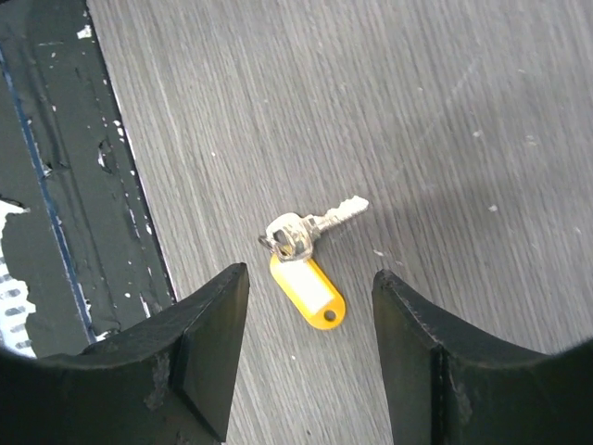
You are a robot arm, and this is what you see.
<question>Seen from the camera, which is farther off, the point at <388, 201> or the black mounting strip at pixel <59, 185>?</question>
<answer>black mounting strip at pixel <59, 185></answer>
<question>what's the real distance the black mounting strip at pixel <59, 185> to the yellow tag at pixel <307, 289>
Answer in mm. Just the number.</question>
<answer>159</answer>
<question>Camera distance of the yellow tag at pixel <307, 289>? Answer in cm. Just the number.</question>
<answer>20.2</answer>
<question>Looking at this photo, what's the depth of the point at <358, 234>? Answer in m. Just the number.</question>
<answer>0.197</answer>
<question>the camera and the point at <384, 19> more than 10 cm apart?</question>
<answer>yes</answer>
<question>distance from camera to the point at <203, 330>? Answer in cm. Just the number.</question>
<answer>9.1</answer>
